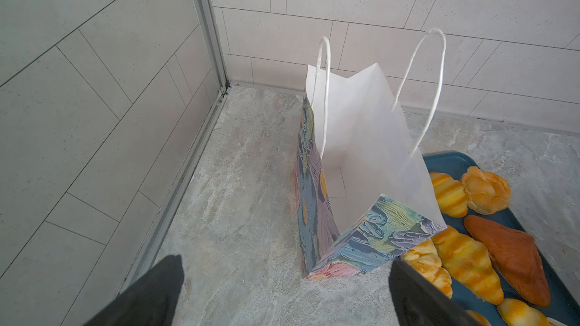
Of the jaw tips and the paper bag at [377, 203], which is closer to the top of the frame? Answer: The paper bag at [377, 203].
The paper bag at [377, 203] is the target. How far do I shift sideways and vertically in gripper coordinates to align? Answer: 8.6 cm right, 5.7 cm down.
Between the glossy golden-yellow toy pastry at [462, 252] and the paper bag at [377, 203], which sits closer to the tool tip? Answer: The paper bag.
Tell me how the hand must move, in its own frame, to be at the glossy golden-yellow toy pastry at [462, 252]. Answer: 30.4 cm right, 24.7 cm down, 19.6 cm forward.
